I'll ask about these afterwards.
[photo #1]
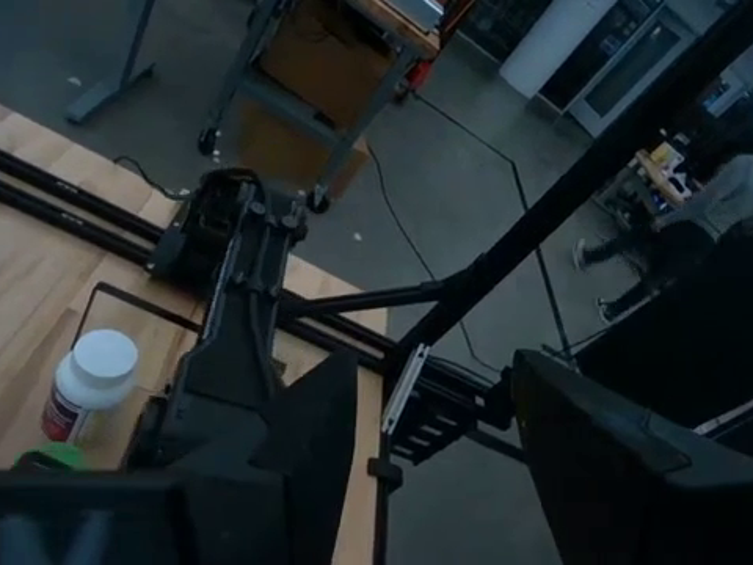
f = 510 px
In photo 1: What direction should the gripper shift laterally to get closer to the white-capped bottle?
Left.

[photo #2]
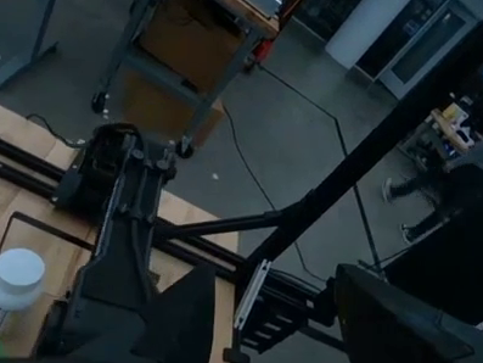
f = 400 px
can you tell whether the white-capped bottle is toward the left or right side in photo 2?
Left.

